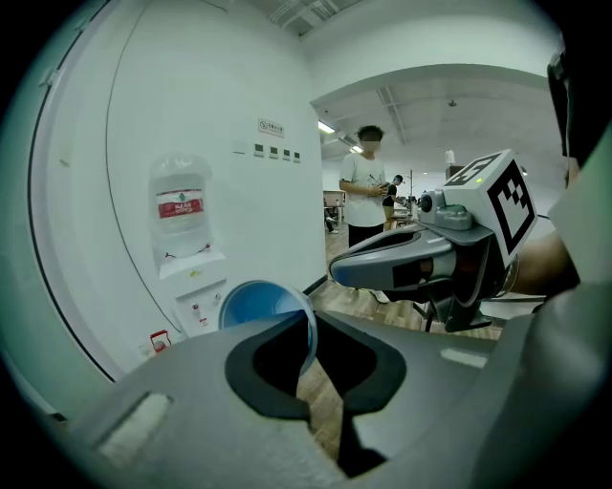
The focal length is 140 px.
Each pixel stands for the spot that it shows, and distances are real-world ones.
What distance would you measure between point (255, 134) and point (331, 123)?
3740 millimetres

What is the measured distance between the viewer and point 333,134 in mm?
3642

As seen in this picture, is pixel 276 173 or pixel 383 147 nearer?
pixel 276 173

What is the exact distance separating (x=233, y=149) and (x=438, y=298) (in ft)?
3.676

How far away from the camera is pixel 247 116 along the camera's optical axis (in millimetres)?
789

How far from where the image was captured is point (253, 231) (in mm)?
1008

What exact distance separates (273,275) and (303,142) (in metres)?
1.284

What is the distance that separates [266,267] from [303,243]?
18.88 inches

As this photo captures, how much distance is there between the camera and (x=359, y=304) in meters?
1.408

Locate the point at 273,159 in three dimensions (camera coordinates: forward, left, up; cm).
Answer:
(103.3, 27.7, 65.5)

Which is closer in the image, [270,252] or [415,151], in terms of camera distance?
[270,252]

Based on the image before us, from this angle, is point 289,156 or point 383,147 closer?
point 289,156

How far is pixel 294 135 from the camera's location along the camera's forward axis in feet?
3.751

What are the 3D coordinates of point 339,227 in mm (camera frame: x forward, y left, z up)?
(4910, -1098, 487)

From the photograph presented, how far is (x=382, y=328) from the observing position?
7.1 cm

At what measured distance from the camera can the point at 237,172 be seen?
2.762ft

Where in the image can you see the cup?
(253, 305)

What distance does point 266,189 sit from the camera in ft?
3.403
